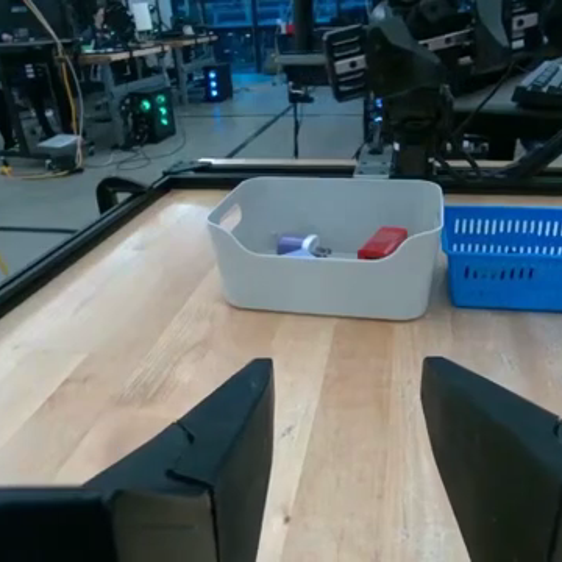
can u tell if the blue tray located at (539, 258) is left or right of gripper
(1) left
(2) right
2

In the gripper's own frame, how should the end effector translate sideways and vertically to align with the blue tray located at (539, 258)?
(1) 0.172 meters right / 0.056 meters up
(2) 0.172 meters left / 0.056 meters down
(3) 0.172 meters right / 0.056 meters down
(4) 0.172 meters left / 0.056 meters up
3

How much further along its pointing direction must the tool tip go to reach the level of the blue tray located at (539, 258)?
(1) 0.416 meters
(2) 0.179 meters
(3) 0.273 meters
3

